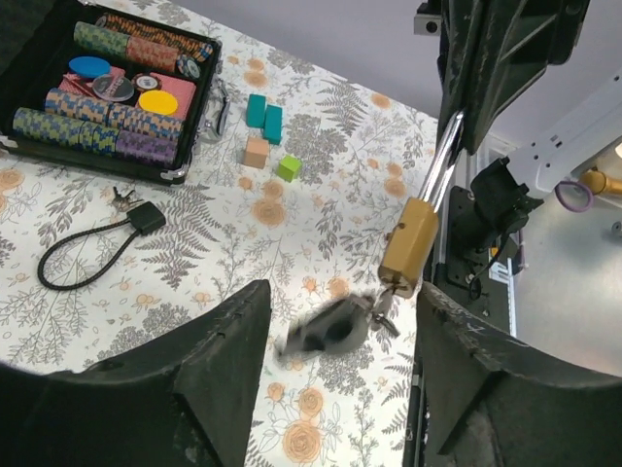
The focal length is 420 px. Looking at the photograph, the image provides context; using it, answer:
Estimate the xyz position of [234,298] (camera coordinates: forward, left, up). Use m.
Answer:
(0.126, 0.022, -0.019)

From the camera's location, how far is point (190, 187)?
0.569 meters

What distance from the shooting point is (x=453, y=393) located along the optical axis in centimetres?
9.3

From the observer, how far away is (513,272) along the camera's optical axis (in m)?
0.639

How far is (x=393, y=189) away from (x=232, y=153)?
10.08 inches

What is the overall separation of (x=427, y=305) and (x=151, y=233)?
17.81 inches

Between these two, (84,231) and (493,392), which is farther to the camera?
(84,231)

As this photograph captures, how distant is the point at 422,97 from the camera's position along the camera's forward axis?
83.6 centimetres

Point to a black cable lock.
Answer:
(93, 248)

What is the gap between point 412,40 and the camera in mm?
754

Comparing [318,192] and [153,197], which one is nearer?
[153,197]

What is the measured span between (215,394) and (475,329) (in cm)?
6.0

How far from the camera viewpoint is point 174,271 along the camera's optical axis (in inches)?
19.60

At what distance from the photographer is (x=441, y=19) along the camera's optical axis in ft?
0.665

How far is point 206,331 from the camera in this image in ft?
0.321

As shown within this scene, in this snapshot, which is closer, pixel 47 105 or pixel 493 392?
pixel 493 392

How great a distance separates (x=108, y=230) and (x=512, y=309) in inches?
21.83

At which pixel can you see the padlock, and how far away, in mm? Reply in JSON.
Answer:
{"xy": [409, 242], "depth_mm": 129}

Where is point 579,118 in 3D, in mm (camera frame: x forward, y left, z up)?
(462, -315, 135)
